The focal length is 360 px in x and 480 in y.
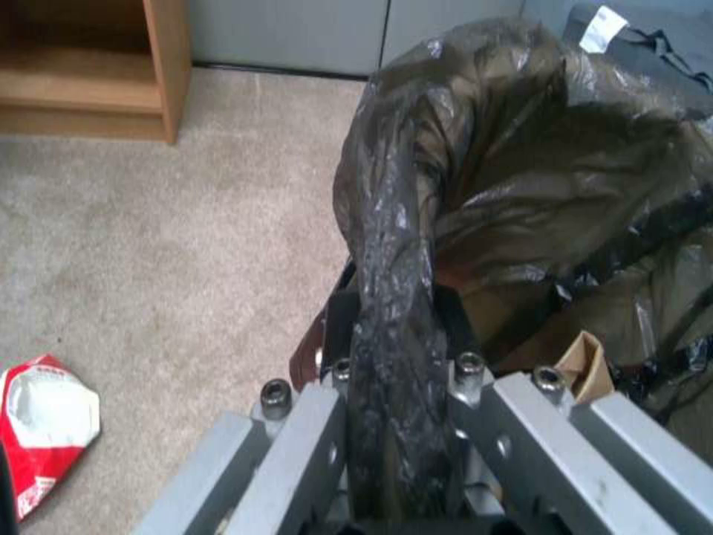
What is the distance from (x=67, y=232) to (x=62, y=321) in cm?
16.8

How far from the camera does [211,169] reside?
2.783 feet

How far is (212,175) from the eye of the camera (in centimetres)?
83.9

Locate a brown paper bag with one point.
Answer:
[587, 365]

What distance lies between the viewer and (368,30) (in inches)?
45.24

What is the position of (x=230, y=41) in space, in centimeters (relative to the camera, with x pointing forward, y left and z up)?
(109.9, 38.7, 52.3)

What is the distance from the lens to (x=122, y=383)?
542 millimetres

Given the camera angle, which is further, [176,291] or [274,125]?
[274,125]

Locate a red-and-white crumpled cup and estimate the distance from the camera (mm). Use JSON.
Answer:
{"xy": [41, 423], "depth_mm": 457}

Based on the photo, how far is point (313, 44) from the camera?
1.151 meters

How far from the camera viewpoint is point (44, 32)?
0.914m

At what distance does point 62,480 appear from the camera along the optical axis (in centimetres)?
47.1

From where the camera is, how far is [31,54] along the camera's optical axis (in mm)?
853

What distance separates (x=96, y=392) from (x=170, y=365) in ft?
0.329

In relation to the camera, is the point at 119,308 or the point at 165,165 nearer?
the point at 119,308

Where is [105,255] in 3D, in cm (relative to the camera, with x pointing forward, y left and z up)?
(66.5, 46.6, 2.1)

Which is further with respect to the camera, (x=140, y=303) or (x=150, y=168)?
(x=150, y=168)

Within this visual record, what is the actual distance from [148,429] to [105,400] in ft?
0.260

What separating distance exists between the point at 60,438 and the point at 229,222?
40.0 centimetres
